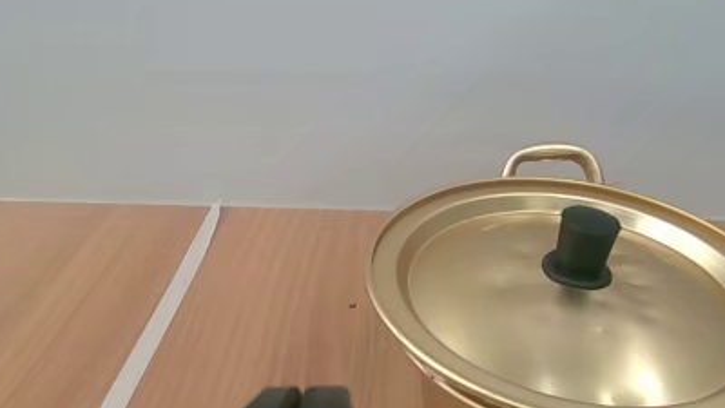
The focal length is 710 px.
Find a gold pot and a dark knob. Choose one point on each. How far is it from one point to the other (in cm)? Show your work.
Gold pot: at (613, 374), depth ≈ 23.8 cm
Dark knob: at (588, 231), depth ≈ 26.5 cm
Gap in the image plane ≈ 5.0 cm
Depth gap = 26.5 − 23.8 = 2.7 cm
Straight-line distance = √(gap in the image plane² + depth gap²) = √(5.0² + 2.7²) = 5.7 cm
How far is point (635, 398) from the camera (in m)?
0.230
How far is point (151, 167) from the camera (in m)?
0.489
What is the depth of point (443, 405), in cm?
26.5
